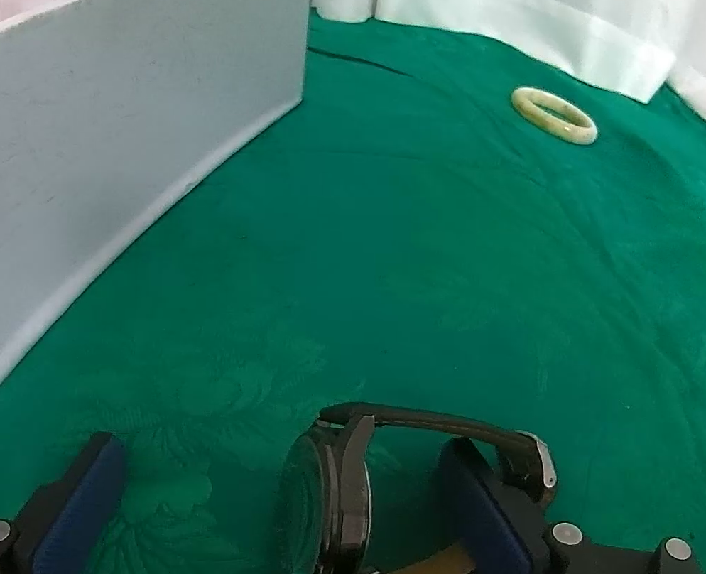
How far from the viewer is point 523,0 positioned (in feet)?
1.38

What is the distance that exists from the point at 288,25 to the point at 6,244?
172 millimetres

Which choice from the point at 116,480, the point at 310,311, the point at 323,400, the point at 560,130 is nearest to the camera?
the point at 116,480

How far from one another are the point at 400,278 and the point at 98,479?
0.12 m

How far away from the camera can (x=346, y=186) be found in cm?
19.1

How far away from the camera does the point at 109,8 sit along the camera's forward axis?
9.2 centimetres

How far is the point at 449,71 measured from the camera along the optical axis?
33.8cm

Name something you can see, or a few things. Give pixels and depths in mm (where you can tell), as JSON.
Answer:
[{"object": "pale cream bangle", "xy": [555, 115]}, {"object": "black wristwatch", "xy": [329, 511], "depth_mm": 71}, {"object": "green cloth", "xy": [425, 280], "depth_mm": 158}]

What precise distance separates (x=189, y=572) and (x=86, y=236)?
108 millimetres

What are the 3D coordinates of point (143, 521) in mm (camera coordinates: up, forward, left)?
(-56, 85, 49)

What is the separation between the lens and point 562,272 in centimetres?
17.5

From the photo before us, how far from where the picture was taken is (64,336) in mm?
115

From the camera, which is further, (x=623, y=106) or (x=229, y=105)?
(x=623, y=106)

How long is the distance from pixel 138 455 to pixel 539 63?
0.52 m

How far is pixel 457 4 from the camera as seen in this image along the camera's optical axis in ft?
1.43

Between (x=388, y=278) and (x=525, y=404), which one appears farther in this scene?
(x=388, y=278)

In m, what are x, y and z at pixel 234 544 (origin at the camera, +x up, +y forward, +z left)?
(-0.060, 0.087, 0.026)

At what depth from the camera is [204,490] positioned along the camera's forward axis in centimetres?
9.4
